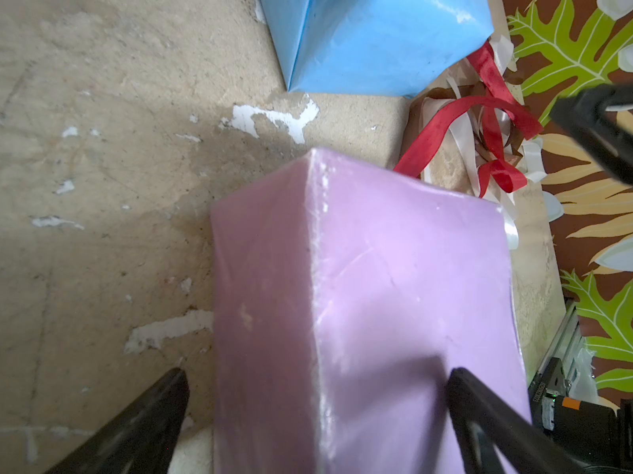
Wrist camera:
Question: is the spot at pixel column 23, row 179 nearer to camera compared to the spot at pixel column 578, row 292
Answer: yes

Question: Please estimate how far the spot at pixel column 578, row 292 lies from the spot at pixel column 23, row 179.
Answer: 776 mm

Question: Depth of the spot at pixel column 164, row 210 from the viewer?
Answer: 117 mm

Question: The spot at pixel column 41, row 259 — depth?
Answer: 93 mm

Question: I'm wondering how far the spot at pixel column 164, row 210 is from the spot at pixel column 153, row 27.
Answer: 80 mm

